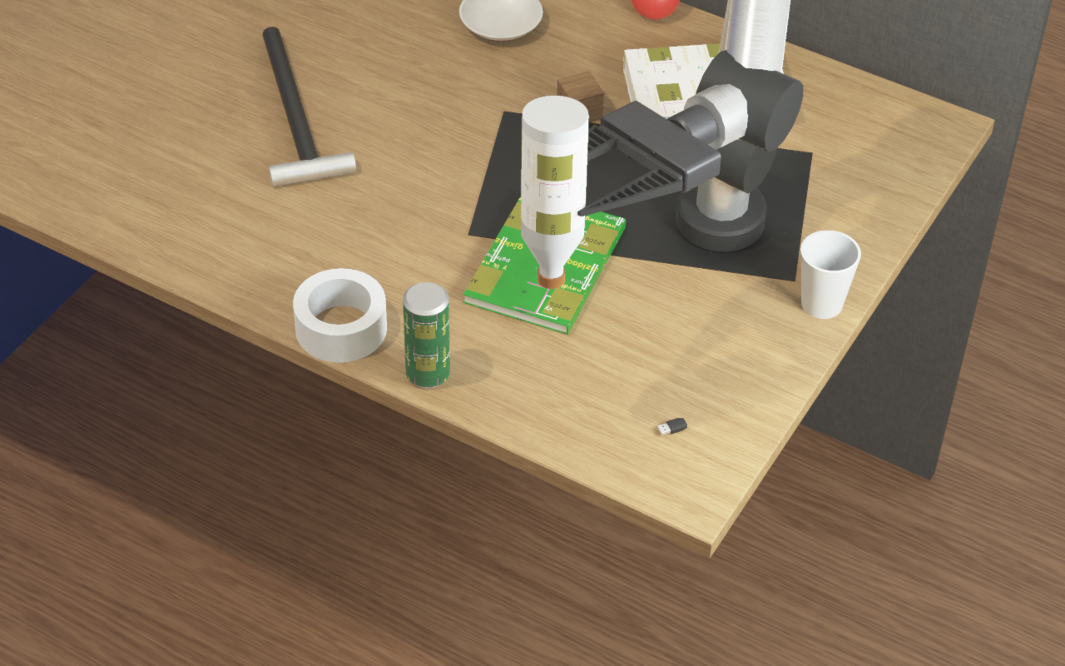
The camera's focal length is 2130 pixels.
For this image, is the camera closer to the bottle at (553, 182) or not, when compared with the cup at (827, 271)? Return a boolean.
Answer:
True
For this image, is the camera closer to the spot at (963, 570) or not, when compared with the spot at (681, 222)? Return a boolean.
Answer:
False
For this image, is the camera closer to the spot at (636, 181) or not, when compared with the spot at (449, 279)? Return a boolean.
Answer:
True
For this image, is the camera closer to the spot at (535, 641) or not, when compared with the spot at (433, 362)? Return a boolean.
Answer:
False
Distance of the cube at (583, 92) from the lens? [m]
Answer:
Around 2.83 metres.
